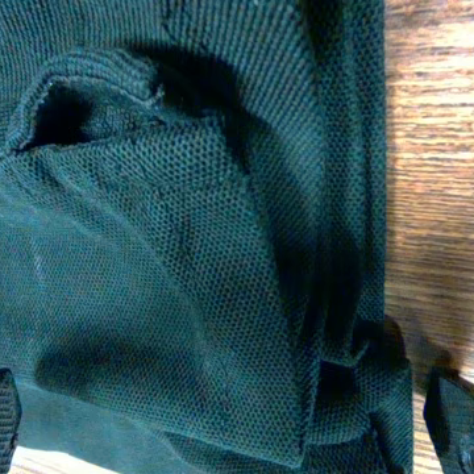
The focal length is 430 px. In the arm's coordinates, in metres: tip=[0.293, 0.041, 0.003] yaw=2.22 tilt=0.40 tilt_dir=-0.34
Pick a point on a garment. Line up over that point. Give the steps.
Garment: at (100, 159)
Spot straight below the gripper: (232, 392)
Offset right in the image ≈ -0.026 m
Offset up in the image ≈ 0.051 m
Image right, in the arm's axes = (cos(yaw), sin(yaw)) = (cos(2.22), sin(2.22)) = (-0.605, 0.797)
Image up, in the arm's axes = (-sin(yaw), cos(yaw)) = (-0.797, -0.605)
Move = offset right × image right + offset up × image up = -0.026 × (-0.605, 0.797) + 0.051 × (-0.797, -0.605) = (-0.025, -0.052) m
Target = tip + move = (0.293, 0.041) + (-0.025, -0.052) = (0.268, -0.011) m
Distance to move = √((-0.025)² + (-0.052)²) = 0.058 m
Lined up to begin with (within 0.02 m)? 0.058 ≥ 0.02, so no
